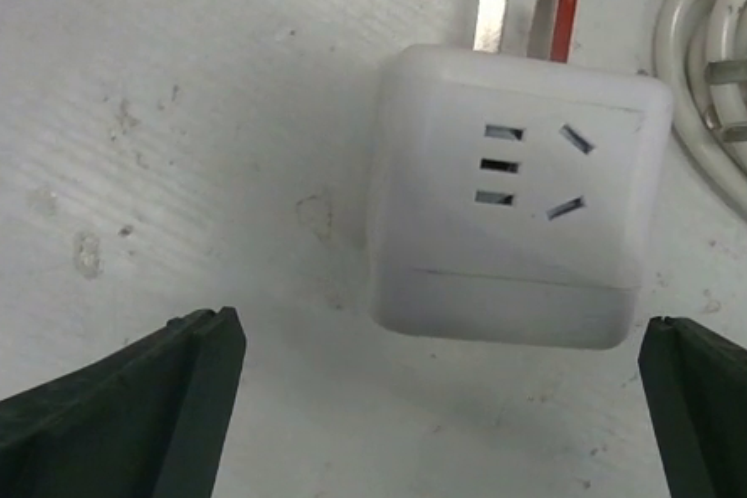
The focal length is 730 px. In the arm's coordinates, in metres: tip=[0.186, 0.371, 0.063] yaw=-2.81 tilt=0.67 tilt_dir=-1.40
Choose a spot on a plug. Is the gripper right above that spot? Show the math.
Plug: at (515, 169)
Going straight down, the gripper lands at: (439, 325)
Error right in the image: about 0.013 m
Error up in the image: about 0.032 m
Image right, in the arm's axes = (cos(yaw), sin(yaw)) = (cos(-2.81), sin(-2.81)) = (-0.946, -0.326)
Image up, in the arm's axes = (-sin(yaw), cos(yaw)) = (0.326, -0.946)
Move = error right * image right + error up * image up = 0.013 * (-0.946, -0.326) + 0.032 * (0.326, -0.946) = (-0.002, -0.035) m
Goal = tip + move = (0.186, 0.371) + (-0.002, -0.035) = (0.184, 0.336) m
Length of the move = sqrt((-0.002)^2 + (-0.035)^2) = 0.035 m
Lined up (within 0.02 m)? 0.035 >= 0.02, so no
